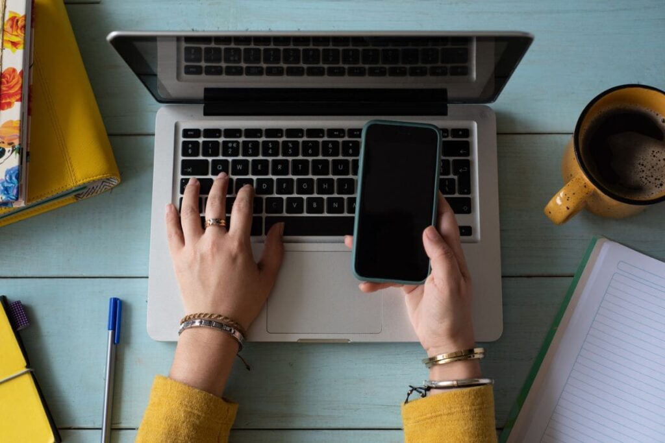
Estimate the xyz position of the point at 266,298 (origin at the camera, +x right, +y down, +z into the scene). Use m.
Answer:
(-0.08, 0.09, 0.63)

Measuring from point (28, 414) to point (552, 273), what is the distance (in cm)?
67

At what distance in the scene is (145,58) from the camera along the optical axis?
591mm

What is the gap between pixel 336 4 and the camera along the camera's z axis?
2.39ft

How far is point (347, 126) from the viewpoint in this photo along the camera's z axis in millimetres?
664

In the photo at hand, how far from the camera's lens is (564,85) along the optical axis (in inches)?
27.9

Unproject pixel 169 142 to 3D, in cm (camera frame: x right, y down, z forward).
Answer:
(-21, -10, 67)

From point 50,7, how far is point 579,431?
2.76ft

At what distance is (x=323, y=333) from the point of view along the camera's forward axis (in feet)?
2.06

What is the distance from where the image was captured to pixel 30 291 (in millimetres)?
676

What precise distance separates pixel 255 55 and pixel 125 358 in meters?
0.41

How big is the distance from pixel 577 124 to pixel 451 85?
6.0 inches

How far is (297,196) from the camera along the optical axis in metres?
0.65

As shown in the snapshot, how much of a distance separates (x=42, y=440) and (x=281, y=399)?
11.4 inches

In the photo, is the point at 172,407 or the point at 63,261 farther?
the point at 63,261

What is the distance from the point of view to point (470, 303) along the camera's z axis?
0.61 meters

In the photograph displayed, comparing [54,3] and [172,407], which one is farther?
[54,3]

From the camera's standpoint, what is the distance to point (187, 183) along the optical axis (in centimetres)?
66

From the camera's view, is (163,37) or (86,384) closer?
(163,37)

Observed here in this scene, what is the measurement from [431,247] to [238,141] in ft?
0.91

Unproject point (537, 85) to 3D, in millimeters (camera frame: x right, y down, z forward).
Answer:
(279, -186, 709)
